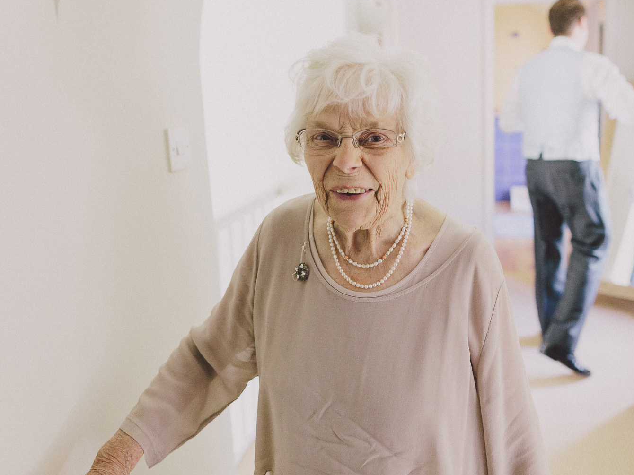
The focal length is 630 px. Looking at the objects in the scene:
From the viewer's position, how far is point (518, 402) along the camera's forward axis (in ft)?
4.01

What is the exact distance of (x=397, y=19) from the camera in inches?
197

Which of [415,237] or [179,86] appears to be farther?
[179,86]

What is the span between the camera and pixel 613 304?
4095 mm

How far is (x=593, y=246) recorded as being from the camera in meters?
3.19

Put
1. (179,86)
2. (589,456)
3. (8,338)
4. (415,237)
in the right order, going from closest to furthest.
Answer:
1. (8,338)
2. (415,237)
3. (179,86)
4. (589,456)

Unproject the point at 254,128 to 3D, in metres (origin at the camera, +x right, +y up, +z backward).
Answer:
(-0.29, 0.50, -2.87)

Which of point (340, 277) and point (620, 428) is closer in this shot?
point (340, 277)

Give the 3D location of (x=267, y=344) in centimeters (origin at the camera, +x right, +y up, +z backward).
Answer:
(-11, -23, -135)

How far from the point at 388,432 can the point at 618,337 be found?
2.95 meters

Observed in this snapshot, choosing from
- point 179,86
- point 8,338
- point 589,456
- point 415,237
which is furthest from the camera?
point 589,456

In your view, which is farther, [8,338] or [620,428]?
[620,428]

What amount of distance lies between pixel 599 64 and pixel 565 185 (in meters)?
0.62

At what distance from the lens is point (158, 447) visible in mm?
1289

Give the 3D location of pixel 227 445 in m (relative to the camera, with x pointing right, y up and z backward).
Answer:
(-0.27, -0.63, -1.91)

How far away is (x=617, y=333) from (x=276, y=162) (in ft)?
7.50

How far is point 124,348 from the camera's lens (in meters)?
1.46

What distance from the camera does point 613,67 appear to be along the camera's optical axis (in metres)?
3.09

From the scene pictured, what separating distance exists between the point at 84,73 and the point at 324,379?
30.5 inches

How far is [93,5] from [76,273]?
1.77 feet

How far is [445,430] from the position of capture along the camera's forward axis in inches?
47.5

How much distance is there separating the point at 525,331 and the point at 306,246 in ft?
9.44

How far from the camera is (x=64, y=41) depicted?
1.20m
